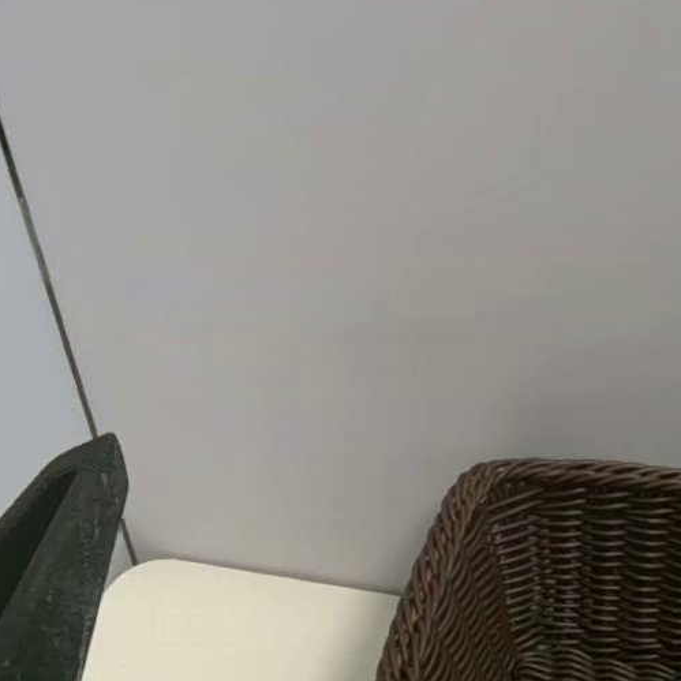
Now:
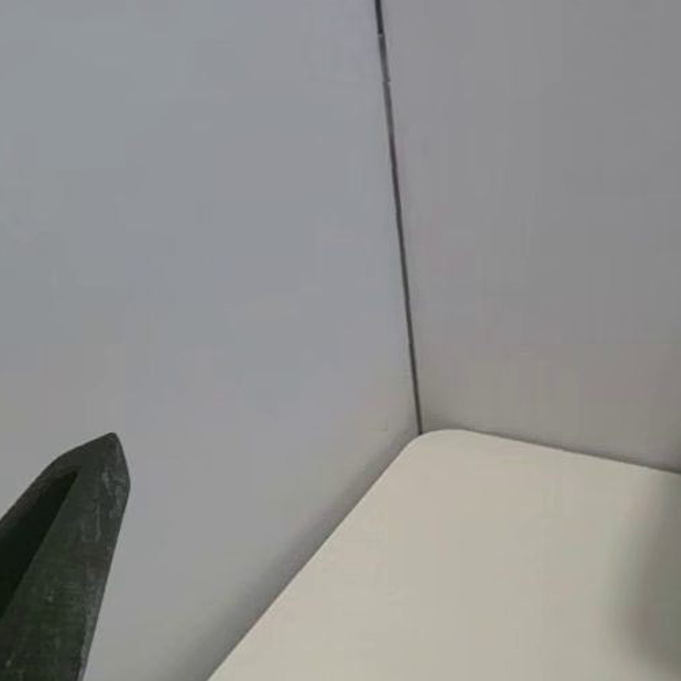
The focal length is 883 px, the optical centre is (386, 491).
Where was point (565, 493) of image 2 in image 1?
[269, 624]
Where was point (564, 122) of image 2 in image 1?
[210, 259]
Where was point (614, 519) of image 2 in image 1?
[315, 650]
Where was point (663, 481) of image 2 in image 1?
[363, 601]
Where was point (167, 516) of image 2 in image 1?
out of view
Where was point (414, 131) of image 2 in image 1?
[66, 266]
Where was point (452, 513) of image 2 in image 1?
[148, 658]
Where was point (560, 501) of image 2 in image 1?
[262, 634]
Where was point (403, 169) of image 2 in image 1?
[62, 303]
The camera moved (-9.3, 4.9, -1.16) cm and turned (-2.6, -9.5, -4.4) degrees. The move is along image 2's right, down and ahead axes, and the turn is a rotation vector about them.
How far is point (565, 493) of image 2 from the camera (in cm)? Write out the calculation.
In image 1: (269, 624)
Lens distortion: small
With the camera's turn undone = (269, 624) rotated by (2.6, 9.5, 4.4) degrees = (408, 579)
Shift in x = 408 - 565 = -157 px
Pixels from centre = 408 - 386 = 22 px
Depth = (focal length × move right - pixels from centre × move ahead) / shift = (883 × (-9.3) - 22 × (-1.16)) / (-157) = (-8211.9 - (-25.52)) / (-157) = -8186.38 / (-157) = 52.1 cm
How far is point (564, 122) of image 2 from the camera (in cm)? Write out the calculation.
In image 1: (210, 259)
Lens distortion: small
With the camera's turn undone = (210, 259) rotated by (2.6, 9.5, 4.4) degrees = (377, 213)
Shift in x = 377 - 564 = -187 px
Pixels from centre = 377 - 386 = -9 px
Depth = (focal length × move right - pixels from centre × move ahead) / shift = (883 × (-9.3) - (-9) × (-1.16)) / (-187) = (-8211.9 - 10.44) / (-187) = -8222.34 / (-187) = 44.0 cm
